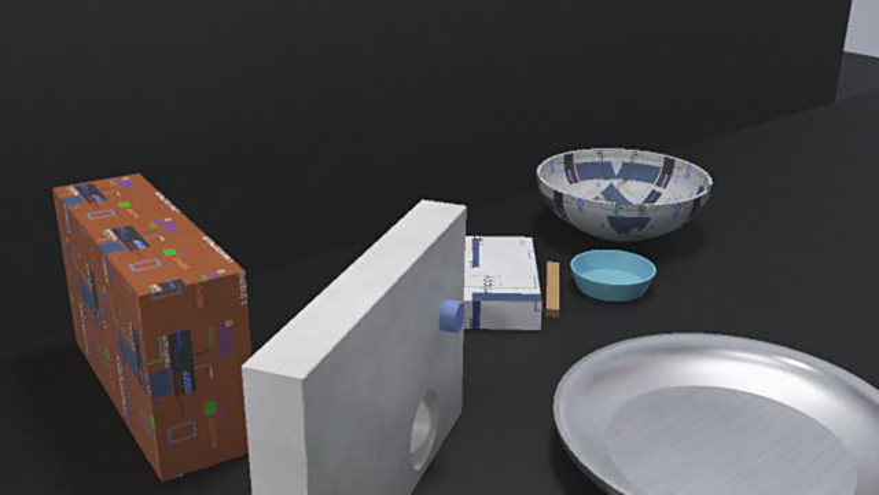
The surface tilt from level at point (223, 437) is 90°.
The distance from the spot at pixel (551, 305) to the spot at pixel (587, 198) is 11.2 cm.
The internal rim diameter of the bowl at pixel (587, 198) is 13.5 cm.
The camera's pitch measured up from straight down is 67°.
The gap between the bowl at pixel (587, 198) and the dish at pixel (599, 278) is 2.2 cm.
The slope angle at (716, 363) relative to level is 28°.
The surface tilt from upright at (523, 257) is 90°.
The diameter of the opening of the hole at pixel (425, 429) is 4.0 cm.
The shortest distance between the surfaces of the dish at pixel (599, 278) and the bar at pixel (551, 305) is 1.0 cm.
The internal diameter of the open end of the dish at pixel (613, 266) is 5.7 cm.
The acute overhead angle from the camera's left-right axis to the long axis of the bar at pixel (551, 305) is 84°.
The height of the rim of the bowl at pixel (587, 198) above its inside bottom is 4.4 cm.
